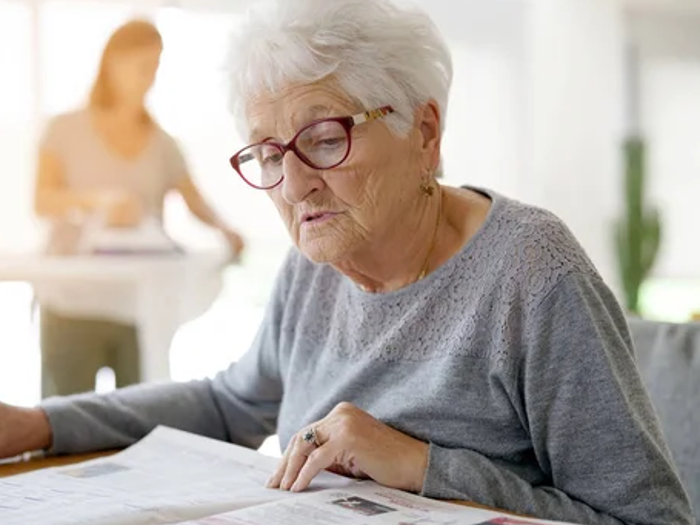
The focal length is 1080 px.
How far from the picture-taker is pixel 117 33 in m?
3.70

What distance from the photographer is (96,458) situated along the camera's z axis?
1.24m

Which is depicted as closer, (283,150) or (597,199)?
(283,150)

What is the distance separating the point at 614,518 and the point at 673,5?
24.3 ft

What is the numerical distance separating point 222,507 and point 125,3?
4.94m

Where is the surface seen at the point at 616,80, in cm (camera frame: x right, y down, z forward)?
(180, -123, 734)

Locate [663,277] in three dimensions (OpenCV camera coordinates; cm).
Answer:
(236, 11, 818)

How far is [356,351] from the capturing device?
1.23m

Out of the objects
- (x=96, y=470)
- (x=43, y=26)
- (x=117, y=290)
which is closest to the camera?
(x=96, y=470)

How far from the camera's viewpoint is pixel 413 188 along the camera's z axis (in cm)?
121

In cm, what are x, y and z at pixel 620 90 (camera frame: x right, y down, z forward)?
(184, -117, 740)

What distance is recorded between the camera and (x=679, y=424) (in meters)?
1.30

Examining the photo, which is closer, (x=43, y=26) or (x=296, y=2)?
(x=296, y=2)

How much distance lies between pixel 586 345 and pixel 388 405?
236mm

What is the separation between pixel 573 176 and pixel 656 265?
0.82m

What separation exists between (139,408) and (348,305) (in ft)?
0.98

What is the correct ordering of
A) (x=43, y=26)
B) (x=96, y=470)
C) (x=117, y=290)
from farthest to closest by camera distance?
(x=43, y=26) → (x=117, y=290) → (x=96, y=470)

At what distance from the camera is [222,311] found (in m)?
6.27

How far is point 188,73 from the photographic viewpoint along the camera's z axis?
18.2 feet

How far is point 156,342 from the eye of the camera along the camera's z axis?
3.77m

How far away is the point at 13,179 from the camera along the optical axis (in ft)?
16.5

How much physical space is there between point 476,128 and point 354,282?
5834 mm

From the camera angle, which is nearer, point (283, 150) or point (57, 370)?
point (283, 150)
